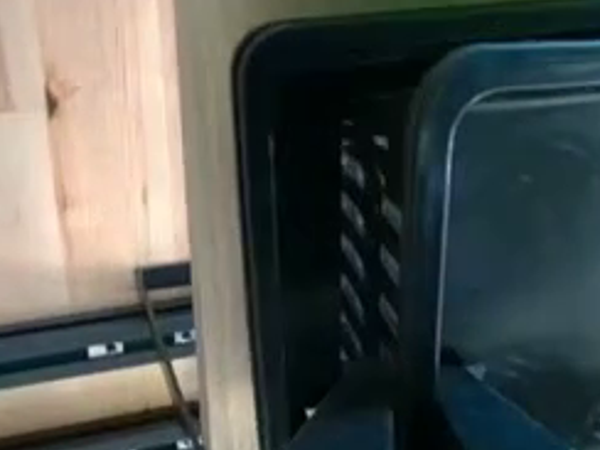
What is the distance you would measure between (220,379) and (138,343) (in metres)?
0.146

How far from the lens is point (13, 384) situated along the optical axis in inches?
13.12

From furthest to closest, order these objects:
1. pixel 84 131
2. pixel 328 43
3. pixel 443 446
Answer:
pixel 84 131, pixel 328 43, pixel 443 446

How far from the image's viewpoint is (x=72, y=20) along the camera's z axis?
30.9 centimetres

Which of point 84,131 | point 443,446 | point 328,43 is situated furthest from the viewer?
point 84,131

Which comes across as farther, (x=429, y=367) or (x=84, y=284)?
(x=84, y=284)

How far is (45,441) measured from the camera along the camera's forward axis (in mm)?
356

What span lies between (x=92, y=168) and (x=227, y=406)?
0.506 feet

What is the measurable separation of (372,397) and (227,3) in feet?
0.371

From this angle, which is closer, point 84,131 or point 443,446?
point 443,446

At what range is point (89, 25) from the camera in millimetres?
312

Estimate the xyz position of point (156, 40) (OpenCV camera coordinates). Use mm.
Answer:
(-57, -73, 322)

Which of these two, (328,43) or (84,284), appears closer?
(328,43)

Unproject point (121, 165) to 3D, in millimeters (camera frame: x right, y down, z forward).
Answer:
(-74, -24, 335)

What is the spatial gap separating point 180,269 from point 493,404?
275 mm

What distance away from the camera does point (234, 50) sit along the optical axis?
0.180m

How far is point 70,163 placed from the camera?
327 millimetres

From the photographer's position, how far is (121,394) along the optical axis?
1.173 feet

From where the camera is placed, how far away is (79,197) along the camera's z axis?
33.3cm

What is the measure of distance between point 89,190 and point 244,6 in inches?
6.89

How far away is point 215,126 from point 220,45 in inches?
0.73

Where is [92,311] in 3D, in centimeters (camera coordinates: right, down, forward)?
(-9.1, 3.8, 35.0)

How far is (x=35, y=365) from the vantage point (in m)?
0.335
